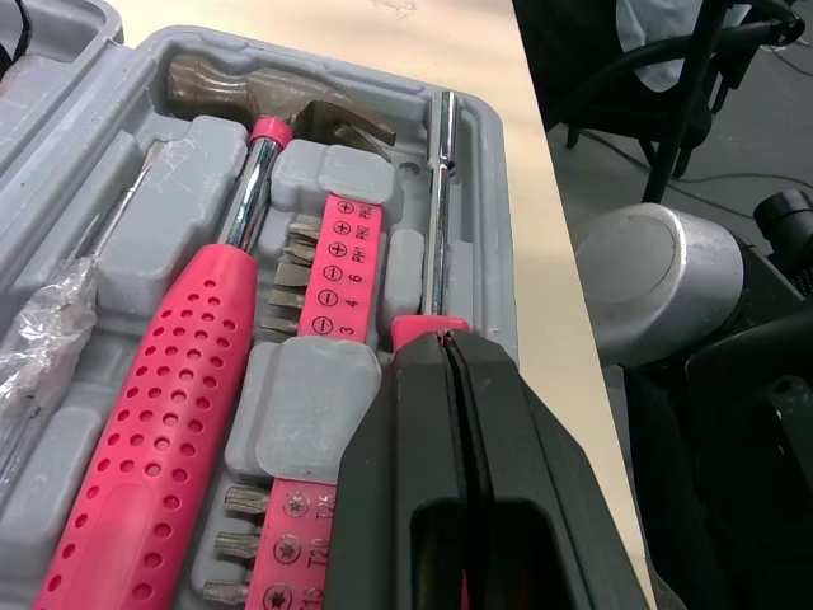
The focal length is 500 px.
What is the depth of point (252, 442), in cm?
9.5
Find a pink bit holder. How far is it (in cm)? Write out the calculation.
Pixel: (349, 261)
Endpoints: (312, 263), (378, 277)
Size in the image = √((378 − 312)² + (277 − 263)²) = 67 px
Real size ≈ 1.6 cm
Depth = focal length × real size ÷ size in the image = 500 × 1.6 ÷ 67 = 11.9 cm
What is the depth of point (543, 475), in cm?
6.0
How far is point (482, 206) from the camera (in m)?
0.15
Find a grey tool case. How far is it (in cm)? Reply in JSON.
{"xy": [502, 191], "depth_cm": 15.4}
